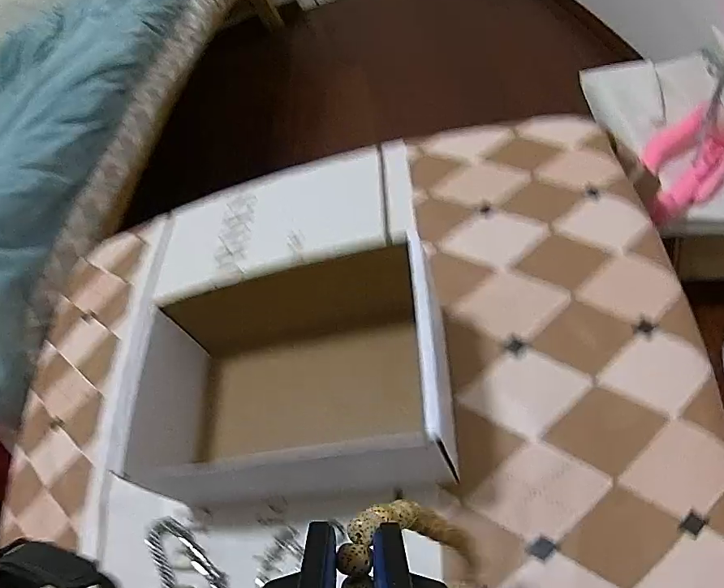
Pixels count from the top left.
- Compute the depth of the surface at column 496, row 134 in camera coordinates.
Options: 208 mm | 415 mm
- 415 mm
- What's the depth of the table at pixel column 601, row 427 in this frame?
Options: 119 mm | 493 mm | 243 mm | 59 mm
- 243 mm
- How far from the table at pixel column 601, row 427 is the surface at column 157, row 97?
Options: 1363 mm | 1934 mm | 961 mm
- 961 mm
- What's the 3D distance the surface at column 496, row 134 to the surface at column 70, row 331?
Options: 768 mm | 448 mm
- 448 mm
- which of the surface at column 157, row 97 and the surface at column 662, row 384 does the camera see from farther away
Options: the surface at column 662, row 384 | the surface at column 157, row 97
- the surface at column 157, row 97
